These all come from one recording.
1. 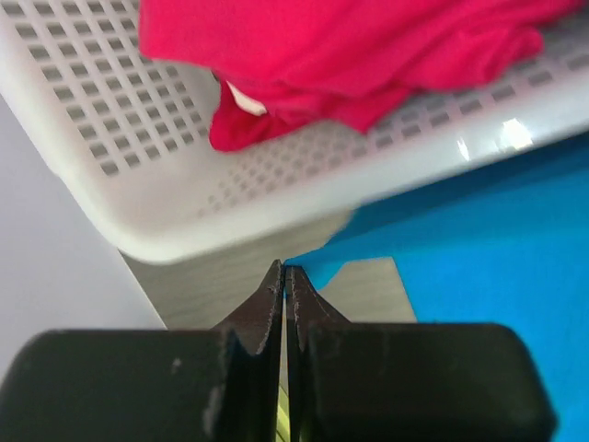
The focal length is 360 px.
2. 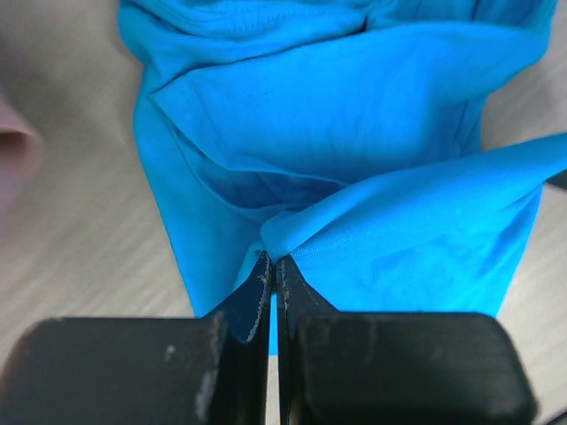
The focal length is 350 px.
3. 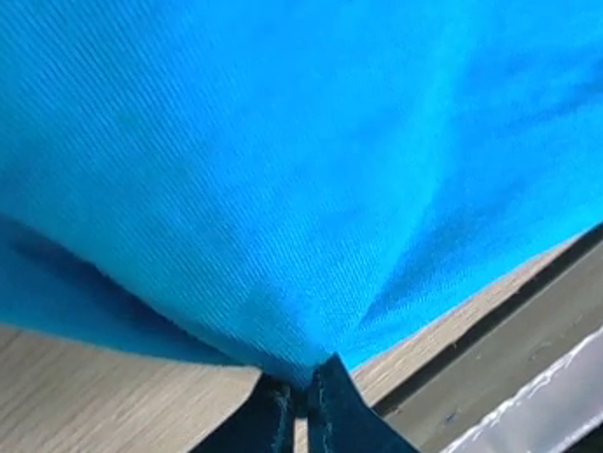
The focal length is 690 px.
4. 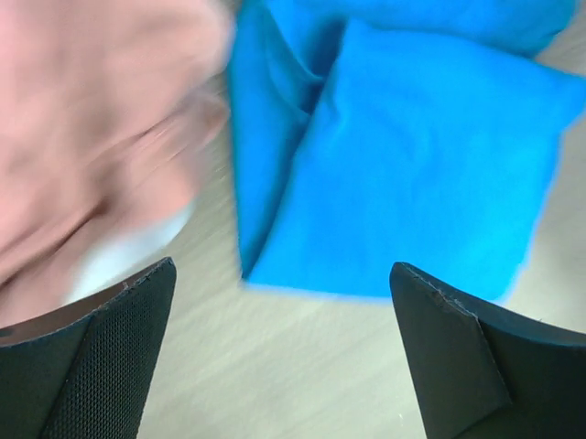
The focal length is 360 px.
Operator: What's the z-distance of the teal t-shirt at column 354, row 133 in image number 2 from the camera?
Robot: It's about 0.196 m away.
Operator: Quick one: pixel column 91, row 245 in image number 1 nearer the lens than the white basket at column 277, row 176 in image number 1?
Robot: No.
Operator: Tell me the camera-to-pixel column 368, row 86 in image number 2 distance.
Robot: It's roughly 0.185 m from the lens.
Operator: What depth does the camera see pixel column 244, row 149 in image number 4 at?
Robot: It's 0.238 m away.
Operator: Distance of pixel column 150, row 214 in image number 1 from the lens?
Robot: Its depth is about 0.187 m.
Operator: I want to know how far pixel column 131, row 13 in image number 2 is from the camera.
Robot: About 0.163 m from the camera.
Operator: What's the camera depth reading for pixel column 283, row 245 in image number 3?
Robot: Roughly 0.110 m.
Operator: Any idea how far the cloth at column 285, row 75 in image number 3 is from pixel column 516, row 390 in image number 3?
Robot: My estimate is 0.286 m.
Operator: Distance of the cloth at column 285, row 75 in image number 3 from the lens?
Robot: About 0.090 m.
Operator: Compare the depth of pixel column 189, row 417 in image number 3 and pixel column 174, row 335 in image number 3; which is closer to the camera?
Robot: It's pixel column 174, row 335 in image number 3.
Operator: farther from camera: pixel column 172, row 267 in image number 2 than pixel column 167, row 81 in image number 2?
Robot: Yes.
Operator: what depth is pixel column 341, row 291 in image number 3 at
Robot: Roughly 0.124 m from the viewpoint.
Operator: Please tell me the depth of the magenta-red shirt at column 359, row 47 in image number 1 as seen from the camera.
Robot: I'd say 0.142 m.
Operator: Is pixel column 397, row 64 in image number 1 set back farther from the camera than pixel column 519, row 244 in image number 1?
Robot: No.
